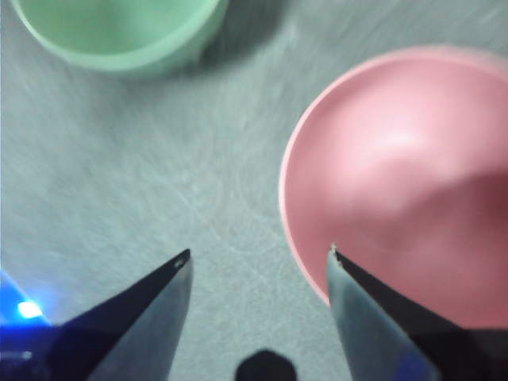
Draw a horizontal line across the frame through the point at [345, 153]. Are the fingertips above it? no
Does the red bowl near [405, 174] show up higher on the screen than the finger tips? yes
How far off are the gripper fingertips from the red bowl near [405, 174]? 15.8 cm
